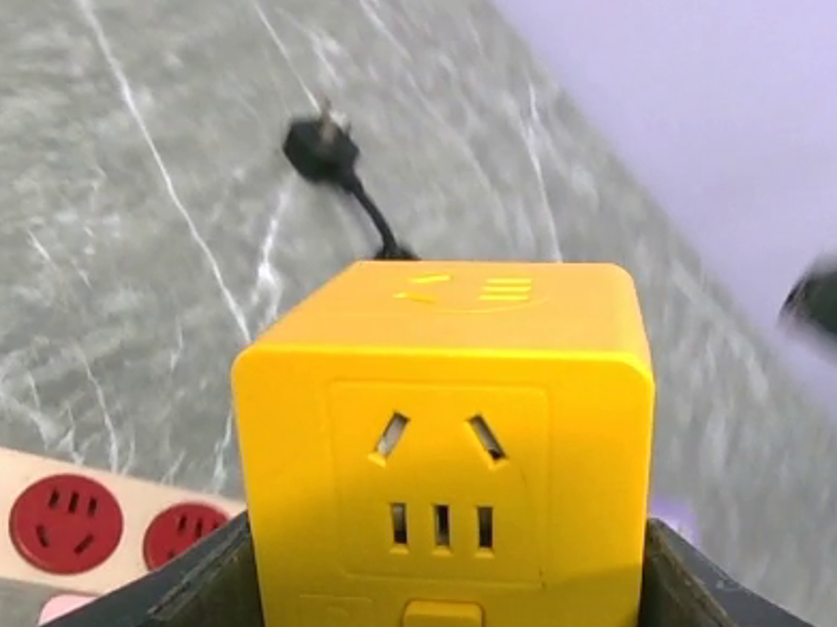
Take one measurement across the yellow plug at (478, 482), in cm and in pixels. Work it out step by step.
Actual size ≈ 5.7 cm
Edge pixels: (245, 479), (647, 485)
Size in the image = √((647 − 245)² + (485 − 479)²) = 402 px
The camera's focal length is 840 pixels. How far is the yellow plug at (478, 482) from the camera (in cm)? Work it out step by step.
Distance = focal length × actual size / size in the image = 840 × 5.7 / 402 = 11.9 cm
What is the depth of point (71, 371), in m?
0.35
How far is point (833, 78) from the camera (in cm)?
59.9
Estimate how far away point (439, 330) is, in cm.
11.8
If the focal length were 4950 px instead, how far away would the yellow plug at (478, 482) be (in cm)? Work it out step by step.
Distance = focal length × actual size / size in the image = 4950 × 5.7 / 402 = 70.2 cm
